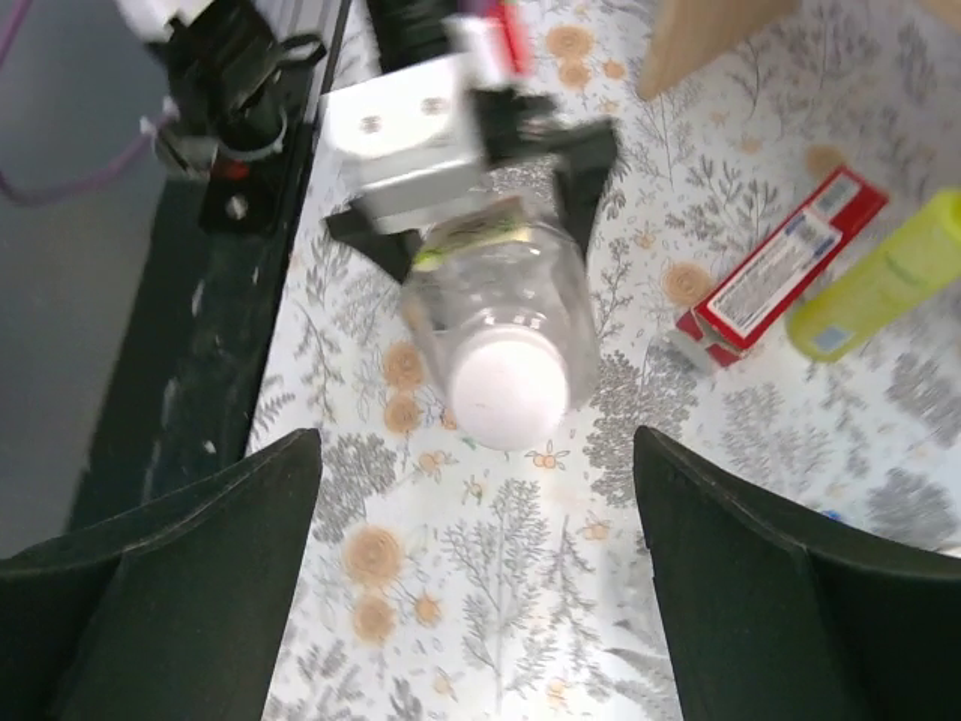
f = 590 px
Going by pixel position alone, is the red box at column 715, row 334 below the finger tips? No.
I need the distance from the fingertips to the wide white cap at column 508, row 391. About 42 mm.
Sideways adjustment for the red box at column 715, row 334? Right by 173 mm.
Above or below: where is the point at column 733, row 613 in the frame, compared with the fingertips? Below.
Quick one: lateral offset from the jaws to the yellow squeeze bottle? Right by 250 mm.
